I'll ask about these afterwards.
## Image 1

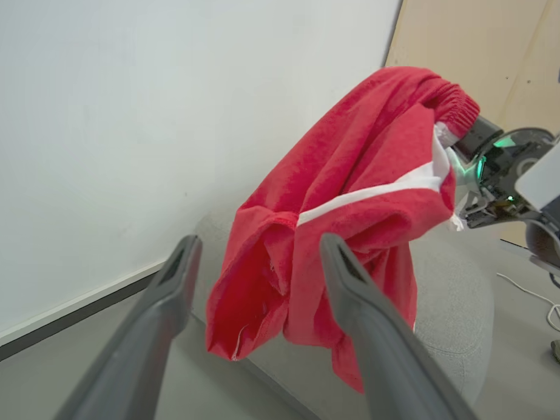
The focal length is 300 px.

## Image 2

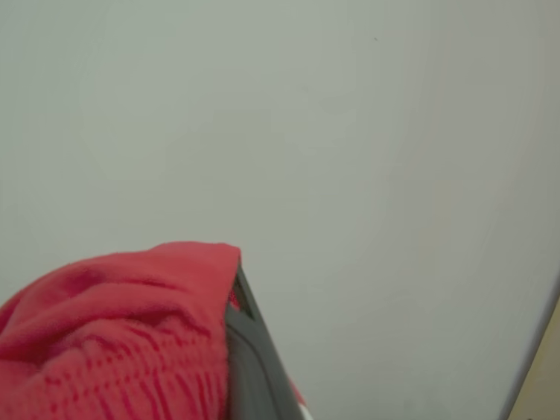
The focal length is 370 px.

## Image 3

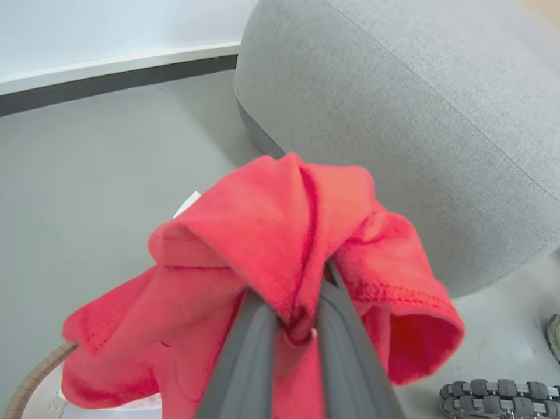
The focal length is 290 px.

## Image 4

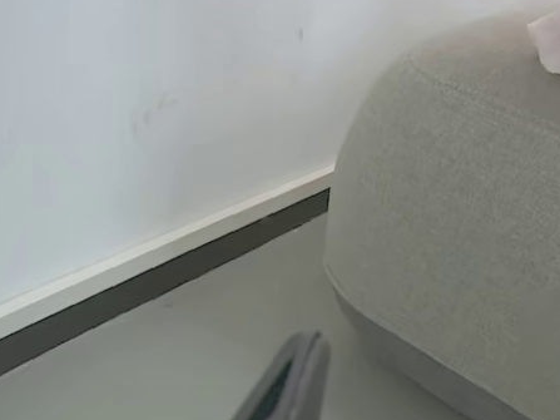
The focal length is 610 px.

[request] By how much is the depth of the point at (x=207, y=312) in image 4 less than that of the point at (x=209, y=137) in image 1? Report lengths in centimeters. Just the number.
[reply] 12.5
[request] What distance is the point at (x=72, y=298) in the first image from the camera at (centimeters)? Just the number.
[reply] 63.2
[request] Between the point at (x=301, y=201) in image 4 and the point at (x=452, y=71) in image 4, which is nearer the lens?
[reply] point at (x=452, y=71) in image 4
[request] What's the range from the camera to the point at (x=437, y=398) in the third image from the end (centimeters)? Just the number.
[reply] 78.6
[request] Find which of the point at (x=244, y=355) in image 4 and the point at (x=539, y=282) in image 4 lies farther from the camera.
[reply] point at (x=244, y=355) in image 4
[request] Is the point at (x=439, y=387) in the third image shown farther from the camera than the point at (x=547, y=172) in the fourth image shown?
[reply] Yes.
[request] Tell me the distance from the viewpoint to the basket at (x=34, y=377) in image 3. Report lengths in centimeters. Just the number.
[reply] 21.0
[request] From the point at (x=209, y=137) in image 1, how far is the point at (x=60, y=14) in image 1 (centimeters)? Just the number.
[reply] 42.2
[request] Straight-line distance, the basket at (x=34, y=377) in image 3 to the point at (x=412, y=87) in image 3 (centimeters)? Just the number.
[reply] 46.6
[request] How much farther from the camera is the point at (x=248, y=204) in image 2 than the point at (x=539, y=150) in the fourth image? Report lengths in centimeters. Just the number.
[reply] 8.1
